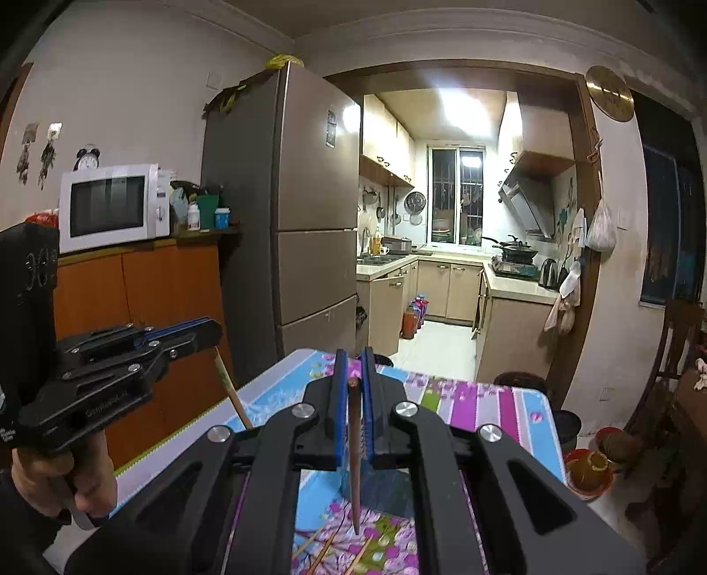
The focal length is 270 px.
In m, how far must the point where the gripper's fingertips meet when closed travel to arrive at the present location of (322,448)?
0.064

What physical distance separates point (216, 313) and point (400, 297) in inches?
57.57

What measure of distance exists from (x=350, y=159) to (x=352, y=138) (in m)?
0.117

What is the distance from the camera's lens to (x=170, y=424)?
777 mm

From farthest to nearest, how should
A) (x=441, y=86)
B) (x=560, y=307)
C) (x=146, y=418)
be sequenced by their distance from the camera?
(x=441, y=86) → (x=560, y=307) → (x=146, y=418)

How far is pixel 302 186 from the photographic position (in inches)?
37.88

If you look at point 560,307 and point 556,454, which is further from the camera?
point 560,307

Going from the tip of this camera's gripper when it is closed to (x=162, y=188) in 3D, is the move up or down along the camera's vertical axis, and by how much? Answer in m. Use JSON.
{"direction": "up", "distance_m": 0.396}

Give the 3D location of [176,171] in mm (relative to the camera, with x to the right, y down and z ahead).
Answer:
(-862, -583, 1005)

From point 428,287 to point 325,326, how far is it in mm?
2152

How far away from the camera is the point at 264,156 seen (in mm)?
882

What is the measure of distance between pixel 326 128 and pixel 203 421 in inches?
44.79

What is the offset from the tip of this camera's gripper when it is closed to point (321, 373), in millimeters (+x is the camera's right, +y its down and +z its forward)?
(-93, 189, 599)

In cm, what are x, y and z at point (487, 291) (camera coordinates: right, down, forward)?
(95.5, -0.7, 179.1)

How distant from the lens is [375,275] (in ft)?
6.336

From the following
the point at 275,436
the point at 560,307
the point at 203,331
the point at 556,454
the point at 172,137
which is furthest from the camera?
the point at 560,307

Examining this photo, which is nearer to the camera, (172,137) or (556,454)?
(556,454)

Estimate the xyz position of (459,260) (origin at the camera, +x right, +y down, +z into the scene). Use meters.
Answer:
(1.177, -0.360, 2.892)

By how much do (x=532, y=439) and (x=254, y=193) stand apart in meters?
1.151

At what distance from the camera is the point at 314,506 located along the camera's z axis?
0.324m

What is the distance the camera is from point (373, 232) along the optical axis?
10.289 ft

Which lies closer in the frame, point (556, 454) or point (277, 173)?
point (556, 454)

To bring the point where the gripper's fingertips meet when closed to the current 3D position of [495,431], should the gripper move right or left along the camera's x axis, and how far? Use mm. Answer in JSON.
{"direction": "right", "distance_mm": 40}

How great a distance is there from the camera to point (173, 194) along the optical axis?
0.819 m

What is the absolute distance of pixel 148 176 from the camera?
590mm

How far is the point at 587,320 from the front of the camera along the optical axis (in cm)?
102.3

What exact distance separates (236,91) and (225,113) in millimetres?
128
